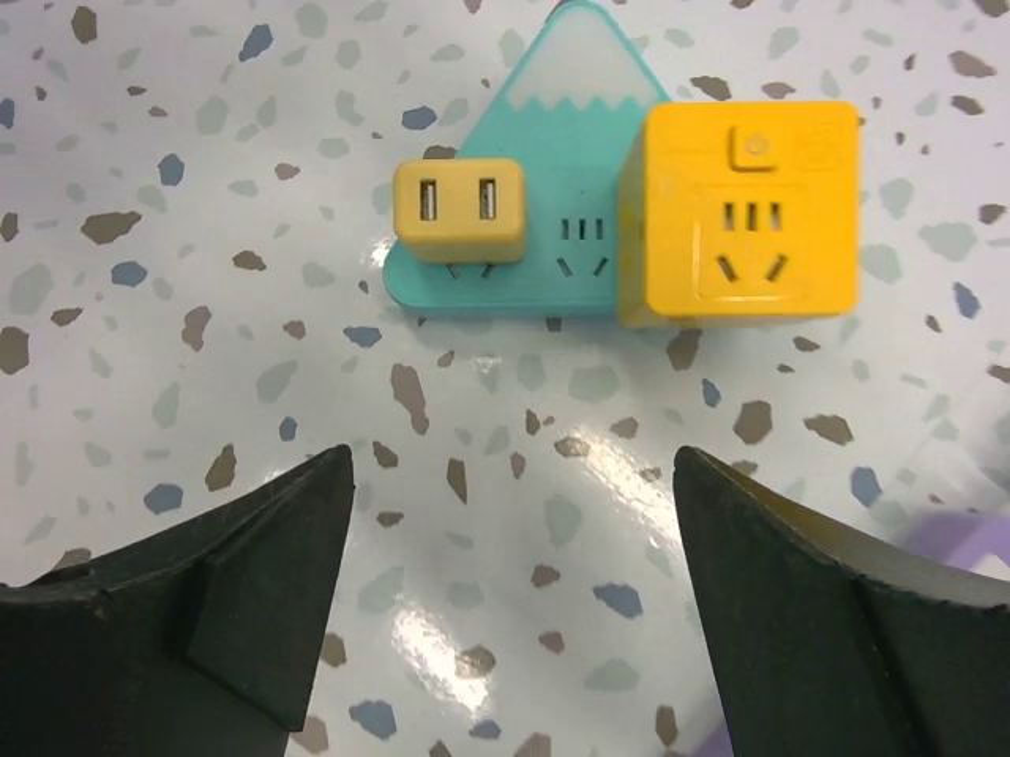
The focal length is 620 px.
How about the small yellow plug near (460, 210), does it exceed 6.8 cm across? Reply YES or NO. NO
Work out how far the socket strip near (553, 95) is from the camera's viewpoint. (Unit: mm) around 230 mm
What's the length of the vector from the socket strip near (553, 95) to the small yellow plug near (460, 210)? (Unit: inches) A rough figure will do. around 3 in
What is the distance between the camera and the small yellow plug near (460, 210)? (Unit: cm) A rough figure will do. around 19 cm
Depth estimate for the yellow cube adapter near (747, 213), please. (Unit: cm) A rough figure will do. around 17 cm
